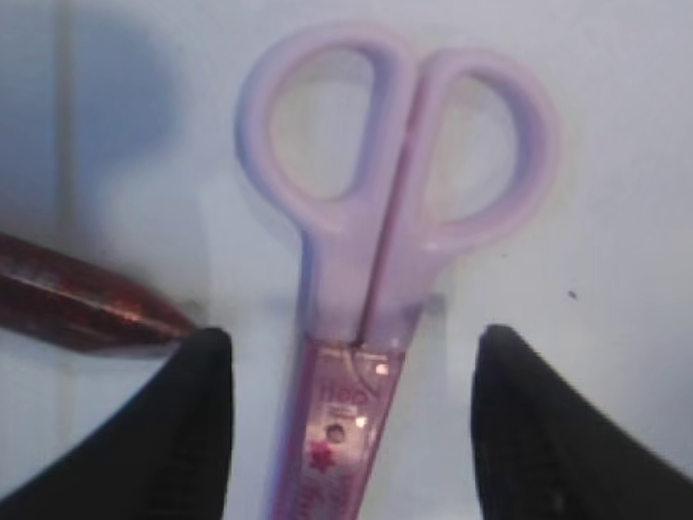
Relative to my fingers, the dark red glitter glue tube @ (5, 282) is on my left.
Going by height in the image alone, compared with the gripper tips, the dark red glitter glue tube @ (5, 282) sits higher.
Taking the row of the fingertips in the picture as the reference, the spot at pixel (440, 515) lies below it.
